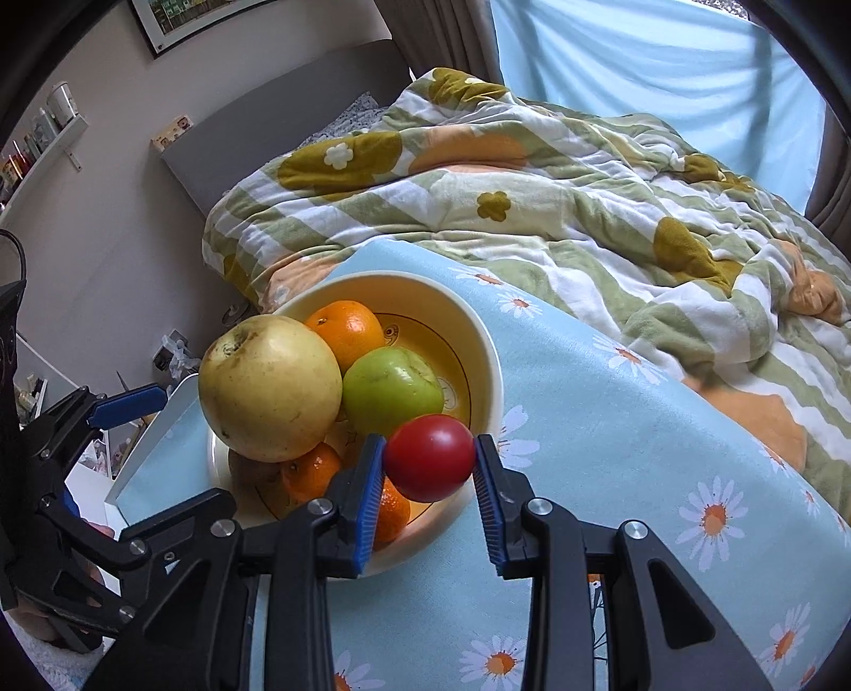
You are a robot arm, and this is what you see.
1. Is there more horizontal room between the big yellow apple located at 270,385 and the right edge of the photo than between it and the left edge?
Yes.
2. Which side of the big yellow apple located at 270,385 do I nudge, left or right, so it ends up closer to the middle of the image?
Left.
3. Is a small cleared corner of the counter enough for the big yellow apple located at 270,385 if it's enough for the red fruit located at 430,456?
No.
